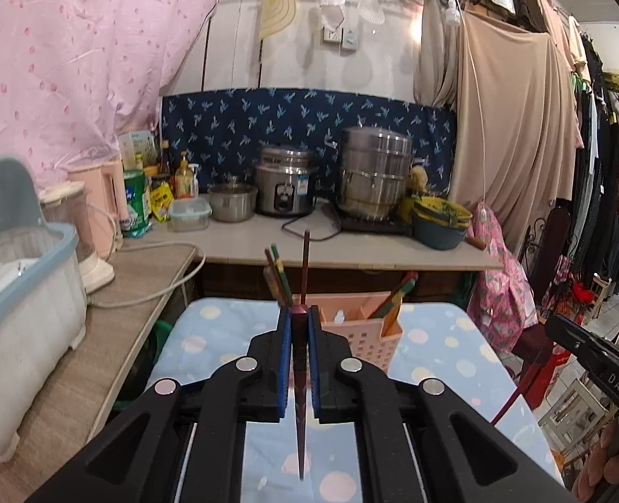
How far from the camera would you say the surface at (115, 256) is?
56.9 centimetres
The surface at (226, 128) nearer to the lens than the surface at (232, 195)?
no
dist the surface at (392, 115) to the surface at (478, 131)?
44.8 centimetres
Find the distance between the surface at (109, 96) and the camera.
62.2 centimetres
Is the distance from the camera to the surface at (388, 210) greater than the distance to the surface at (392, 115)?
no
